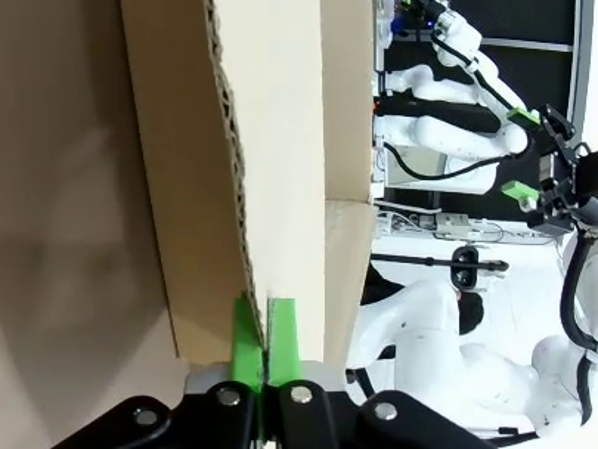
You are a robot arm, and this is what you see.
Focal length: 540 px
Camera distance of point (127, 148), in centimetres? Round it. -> 25
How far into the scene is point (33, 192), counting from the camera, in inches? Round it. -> 7
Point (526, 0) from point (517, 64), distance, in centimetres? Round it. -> 58
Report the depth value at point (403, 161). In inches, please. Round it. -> 84
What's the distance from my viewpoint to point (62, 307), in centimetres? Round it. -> 21
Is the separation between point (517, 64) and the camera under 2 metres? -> no
